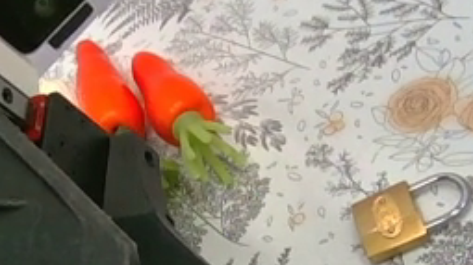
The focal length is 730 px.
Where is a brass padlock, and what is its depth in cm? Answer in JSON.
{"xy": [390, 221], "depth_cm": 36.8}
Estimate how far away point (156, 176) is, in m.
0.30
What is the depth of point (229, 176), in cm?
46.8
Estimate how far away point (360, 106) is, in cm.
43.5
